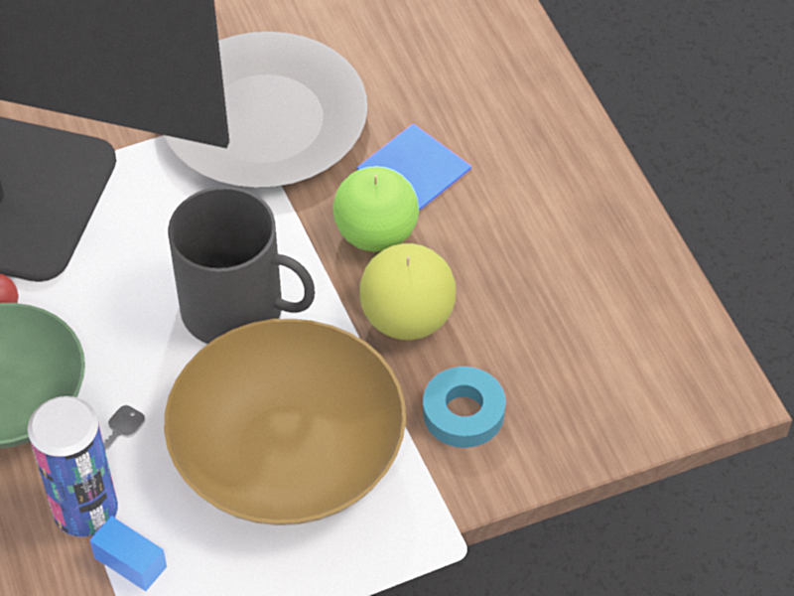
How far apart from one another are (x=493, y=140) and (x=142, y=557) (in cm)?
54.4

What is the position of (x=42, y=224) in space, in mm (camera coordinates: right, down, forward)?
(-321, -66, 1663)

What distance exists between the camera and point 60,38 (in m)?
1.486

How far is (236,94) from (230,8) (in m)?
0.121

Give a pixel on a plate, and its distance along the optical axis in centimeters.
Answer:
(281, 111), 175.2 centimeters

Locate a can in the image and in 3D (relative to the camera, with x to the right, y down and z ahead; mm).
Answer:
(72, 465), at (-245, 127, 1393)

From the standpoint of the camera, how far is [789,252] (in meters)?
2.573

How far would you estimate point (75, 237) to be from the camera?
1.654m

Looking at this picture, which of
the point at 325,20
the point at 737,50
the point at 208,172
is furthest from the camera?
the point at 737,50

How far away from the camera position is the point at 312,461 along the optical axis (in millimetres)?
1523

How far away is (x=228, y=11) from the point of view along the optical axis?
1837 mm

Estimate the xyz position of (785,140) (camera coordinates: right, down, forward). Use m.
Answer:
(0.569, -0.230, 2.695)

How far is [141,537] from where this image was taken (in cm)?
145.1

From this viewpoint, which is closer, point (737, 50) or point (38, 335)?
point (38, 335)

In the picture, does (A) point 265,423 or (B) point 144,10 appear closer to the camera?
(B) point 144,10

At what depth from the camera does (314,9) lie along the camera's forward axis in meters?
1.839

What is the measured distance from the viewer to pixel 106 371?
1581 millimetres

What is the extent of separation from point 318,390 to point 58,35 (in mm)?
364

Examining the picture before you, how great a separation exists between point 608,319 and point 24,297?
0.516 m
